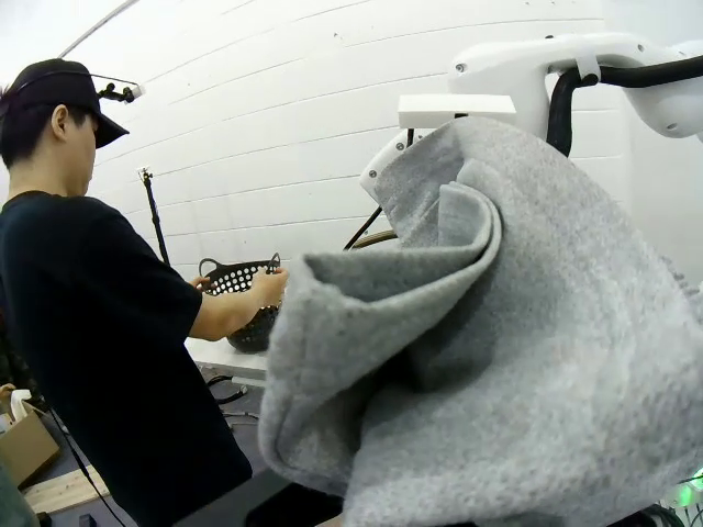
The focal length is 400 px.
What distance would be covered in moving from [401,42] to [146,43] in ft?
4.616

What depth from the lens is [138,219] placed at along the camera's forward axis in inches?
87.52

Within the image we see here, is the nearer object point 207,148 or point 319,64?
point 319,64

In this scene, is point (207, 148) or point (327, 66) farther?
point (207, 148)

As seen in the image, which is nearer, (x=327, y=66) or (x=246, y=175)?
(x=327, y=66)

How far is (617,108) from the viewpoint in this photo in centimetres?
122.9

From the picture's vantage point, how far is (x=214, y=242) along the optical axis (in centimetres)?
208.4

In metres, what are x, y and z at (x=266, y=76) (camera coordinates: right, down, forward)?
(-0.388, -0.893, 1.670)

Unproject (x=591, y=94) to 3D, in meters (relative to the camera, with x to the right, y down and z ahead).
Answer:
(0.950, -0.685, 1.258)

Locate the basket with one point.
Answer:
(252, 334)

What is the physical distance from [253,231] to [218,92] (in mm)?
730

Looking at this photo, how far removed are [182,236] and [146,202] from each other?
1.100ft

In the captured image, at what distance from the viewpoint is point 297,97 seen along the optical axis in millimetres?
1670

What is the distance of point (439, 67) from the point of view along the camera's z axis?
1.465m

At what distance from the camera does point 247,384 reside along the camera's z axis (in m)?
2.368

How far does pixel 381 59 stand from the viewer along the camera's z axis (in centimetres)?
151.5

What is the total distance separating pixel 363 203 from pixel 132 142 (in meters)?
1.459

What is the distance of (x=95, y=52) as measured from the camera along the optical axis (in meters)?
1.859
